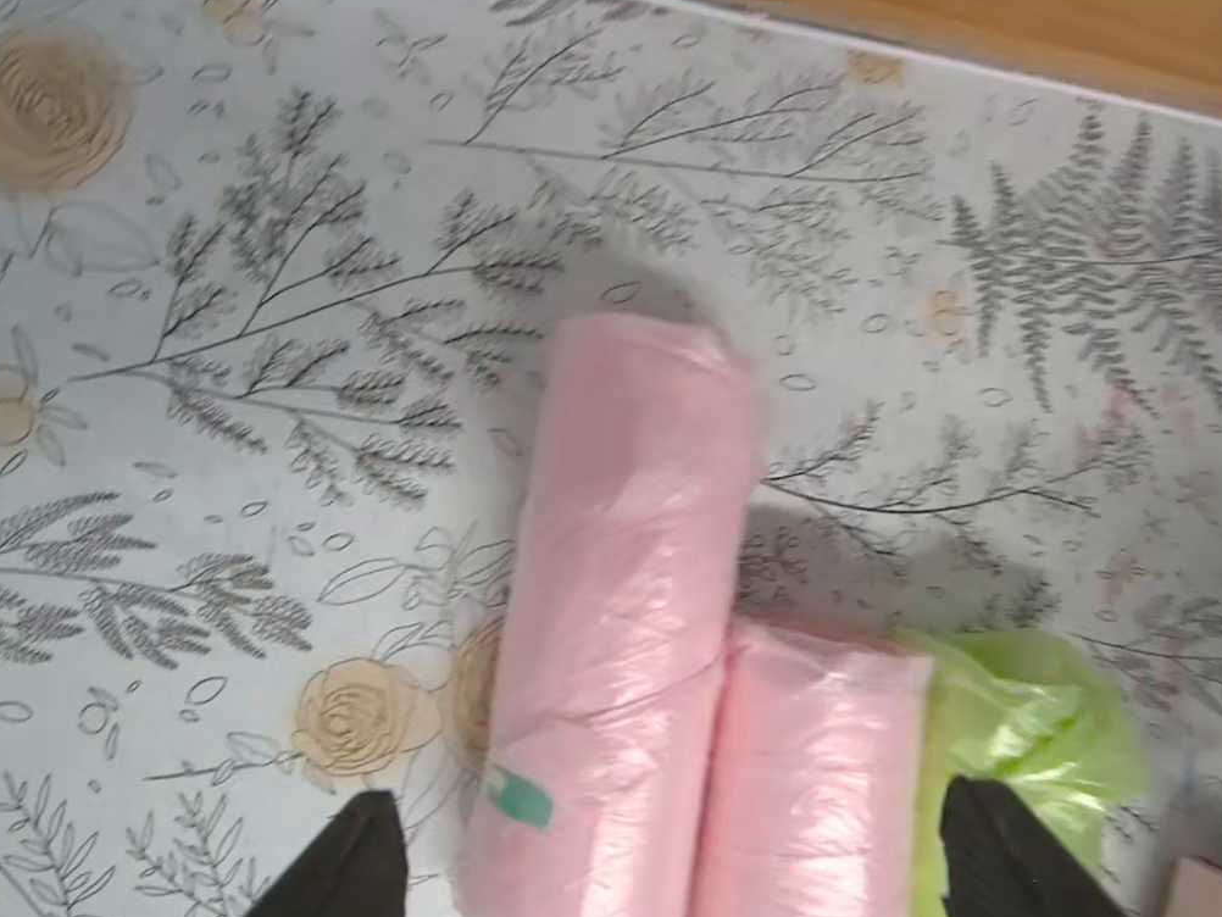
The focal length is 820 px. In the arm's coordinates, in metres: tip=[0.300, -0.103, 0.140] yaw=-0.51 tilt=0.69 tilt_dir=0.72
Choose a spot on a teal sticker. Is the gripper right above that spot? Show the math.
Teal sticker: at (518, 793)
Going straight down, the gripper lands at: (560, 676)
Gap right in the image ≈ -0.008 m
Gap up in the image ≈ -0.023 m
Image right, in the arm's axes = (cos(yaw), sin(yaw)) = (cos(-0.51), sin(-0.51)) = (0.873, -0.488)
Image up, in the arm's axes = (-sin(yaw), cos(yaw)) = (0.488, 0.873)
Move = gap right × image right + gap up × image up = -0.008 × (0.873, -0.488) + (-0.023) × (0.488, 0.873) = (-0.018, -0.016) m
Goal = tip + move = (0.300, -0.103) + (-0.018, -0.016) = (0.282, -0.119) m
Length of the move = √((-0.018)² + (-0.016)²) = 0.024 m
Lined up (within 0.02 m)? 0.024 ≥ 0.02, so no
